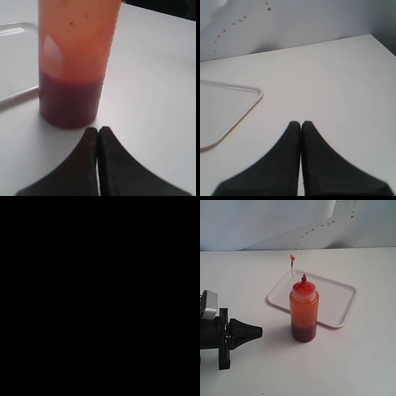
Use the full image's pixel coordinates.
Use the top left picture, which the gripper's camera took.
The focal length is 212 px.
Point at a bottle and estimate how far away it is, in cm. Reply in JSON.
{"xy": [72, 60], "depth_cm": 17.8}
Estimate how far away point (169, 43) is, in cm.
48.4
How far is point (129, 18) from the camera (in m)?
0.57
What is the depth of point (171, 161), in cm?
22.4
